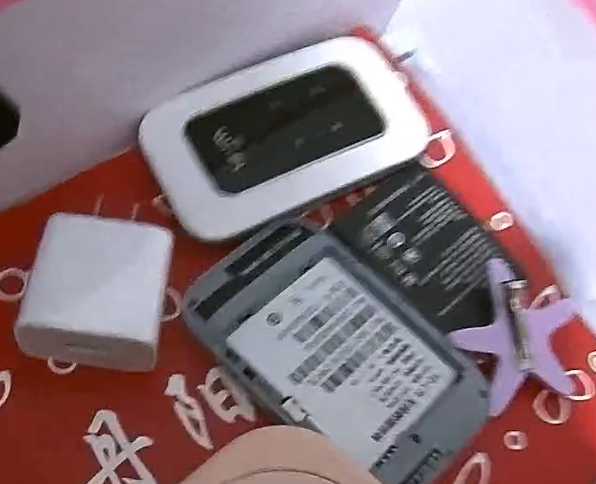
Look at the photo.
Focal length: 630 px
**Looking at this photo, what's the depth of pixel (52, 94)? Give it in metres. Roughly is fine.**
About 0.20 m from the camera.

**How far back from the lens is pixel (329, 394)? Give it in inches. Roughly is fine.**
Pixel (329, 394) sits about 8 in away.

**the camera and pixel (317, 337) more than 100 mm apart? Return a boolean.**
true

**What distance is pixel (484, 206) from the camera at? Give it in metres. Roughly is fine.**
Roughly 0.26 m from the viewpoint.

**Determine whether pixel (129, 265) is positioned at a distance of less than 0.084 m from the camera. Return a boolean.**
false

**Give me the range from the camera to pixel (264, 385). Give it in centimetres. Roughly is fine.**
20 cm or so.

